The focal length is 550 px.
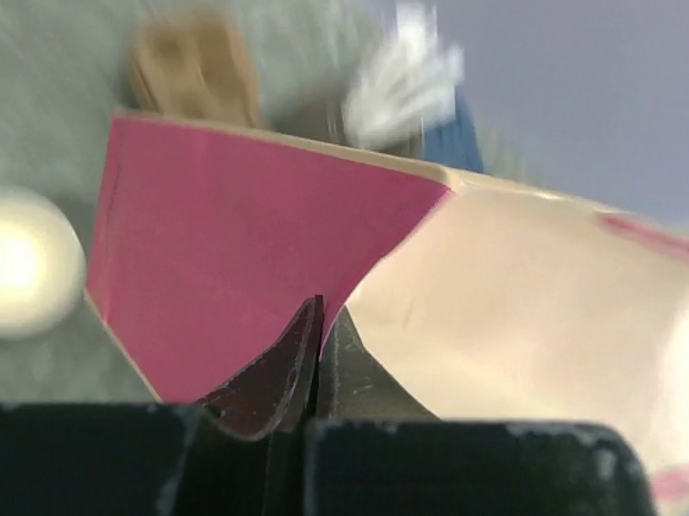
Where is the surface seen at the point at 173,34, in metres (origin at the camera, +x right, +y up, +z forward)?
(-0.155, 0.203, 0.488)

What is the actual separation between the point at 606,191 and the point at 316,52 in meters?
0.547

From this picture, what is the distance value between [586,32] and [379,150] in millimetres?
292

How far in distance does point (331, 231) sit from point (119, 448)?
0.133m

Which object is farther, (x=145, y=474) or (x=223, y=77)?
(x=223, y=77)

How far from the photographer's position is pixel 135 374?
513 millimetres

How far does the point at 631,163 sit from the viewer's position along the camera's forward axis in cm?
81.0

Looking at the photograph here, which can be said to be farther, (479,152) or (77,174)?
(479,152)

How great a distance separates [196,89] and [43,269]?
9.65 inches

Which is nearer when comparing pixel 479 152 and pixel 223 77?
pixel 223 77

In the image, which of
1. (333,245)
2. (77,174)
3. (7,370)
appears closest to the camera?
(333,245)

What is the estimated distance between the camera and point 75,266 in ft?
1.266

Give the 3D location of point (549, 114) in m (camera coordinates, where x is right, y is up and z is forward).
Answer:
(0.292, 0.205, 0.768)

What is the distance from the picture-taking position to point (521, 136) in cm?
83.5

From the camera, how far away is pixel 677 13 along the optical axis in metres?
0.559

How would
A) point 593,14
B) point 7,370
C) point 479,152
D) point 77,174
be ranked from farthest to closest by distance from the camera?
point 479,152 > point 593,14 > point 77,174 > point 7,370

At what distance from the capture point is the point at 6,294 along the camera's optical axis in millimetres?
356

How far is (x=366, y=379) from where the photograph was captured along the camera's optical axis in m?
0.090

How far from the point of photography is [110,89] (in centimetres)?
50.4

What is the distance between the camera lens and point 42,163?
0.466 metres

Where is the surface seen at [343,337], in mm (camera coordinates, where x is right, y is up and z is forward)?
(0, -16, 111)

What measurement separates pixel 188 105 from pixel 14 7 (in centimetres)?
16.1

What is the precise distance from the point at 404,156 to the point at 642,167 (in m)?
0.460
